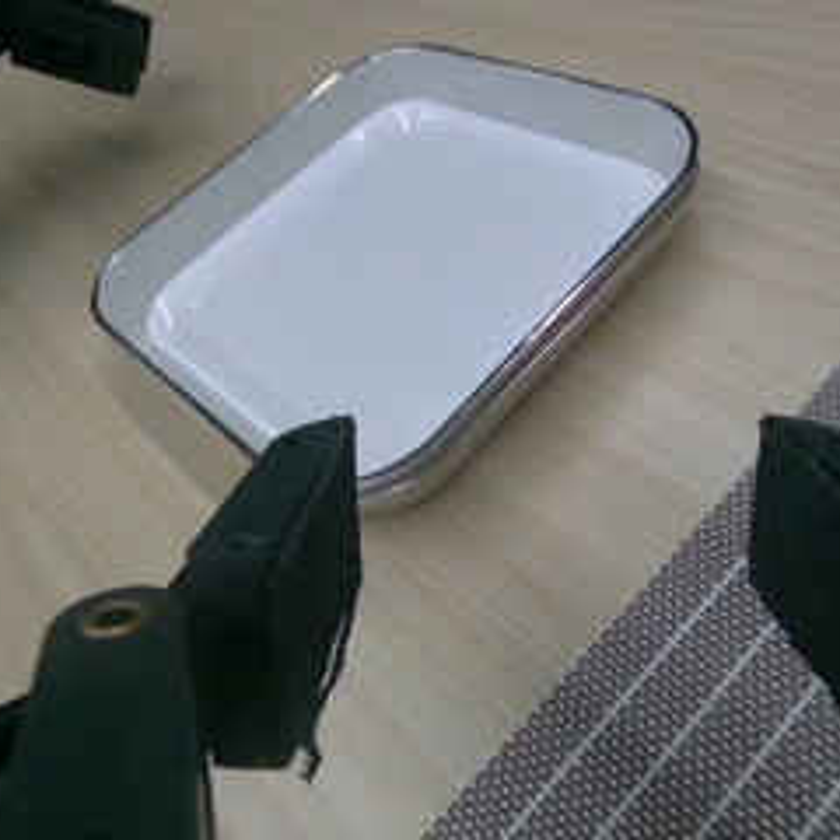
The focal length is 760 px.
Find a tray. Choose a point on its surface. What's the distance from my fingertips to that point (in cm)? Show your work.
Where the fingertips would meet: pixel (548, 478), depth ≈ 11.2 cm
Tray: pixel (428, 246), depth ≈ 24.6 cm
Ahead = object depth - fingertip depth = 24.6 - 11.2 = 13.4 cm
Right of the fingertips ≈ -2.8 cm
Down from the fingertips ≈ -6.5 cm
Distance = sqrt(ahead^2 + right^2 + down^2) = sqrt(13.4^2 + (-2.8)^2 + (-6.5)^2) = 15.2 cm
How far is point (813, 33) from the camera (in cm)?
26.2
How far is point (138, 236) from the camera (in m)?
0.25
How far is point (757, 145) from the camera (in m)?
0.24
